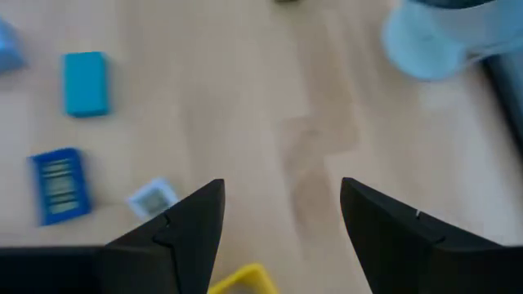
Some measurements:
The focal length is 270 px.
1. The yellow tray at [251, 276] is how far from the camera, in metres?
0.214 m
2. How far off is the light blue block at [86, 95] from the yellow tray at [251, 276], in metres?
0.223 m
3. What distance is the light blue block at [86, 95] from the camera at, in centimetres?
24.9 cm
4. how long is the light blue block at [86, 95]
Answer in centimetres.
6.3 cm
